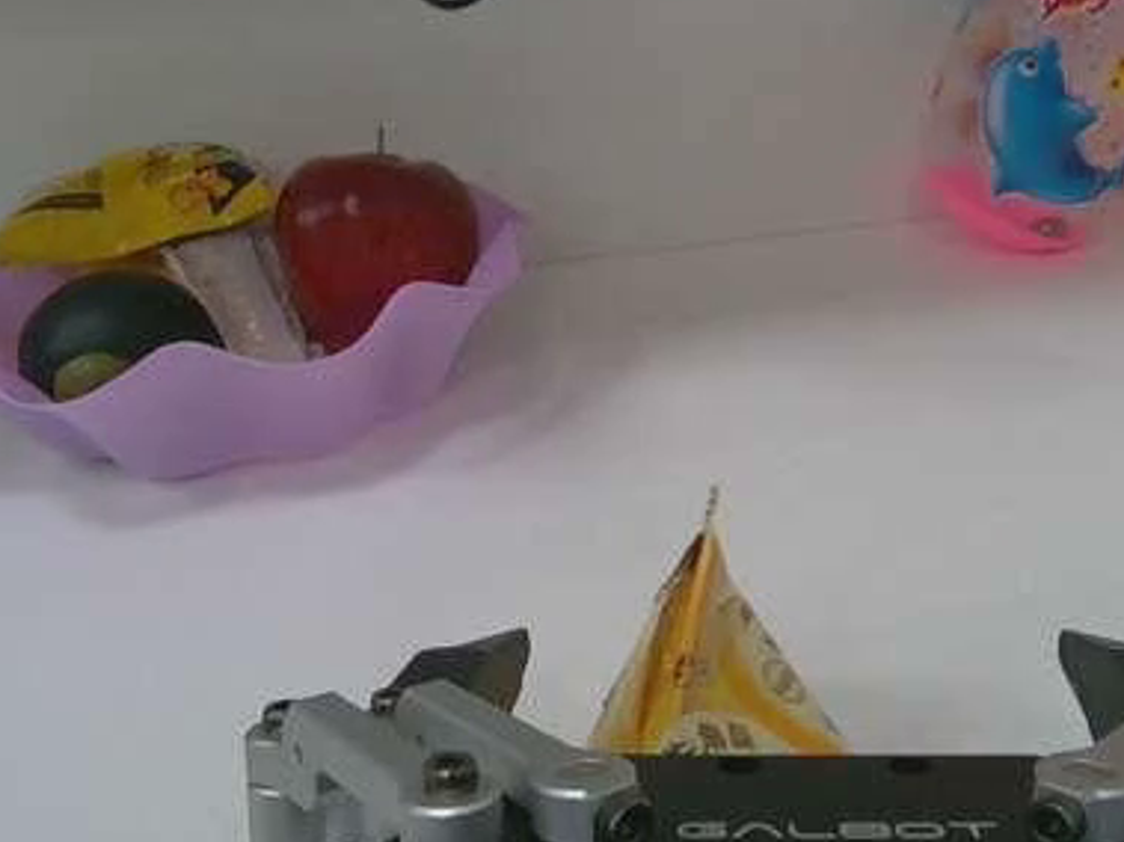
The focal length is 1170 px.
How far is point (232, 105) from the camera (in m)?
0.51
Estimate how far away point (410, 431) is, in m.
0.41
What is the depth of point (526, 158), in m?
0.54
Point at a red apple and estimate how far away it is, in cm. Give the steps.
Location: (372, 235)
Endpoints: (287, 277), (457, 181)
Apparent size = sqrt((457 - 287)**2 + (277 - 181)**2) = 195 px
Actual size ~ 7.1 cm
Distance from the camera = focal length * actual size / apparent size = 1170 * 7.1 / 195 = 42.6 cm
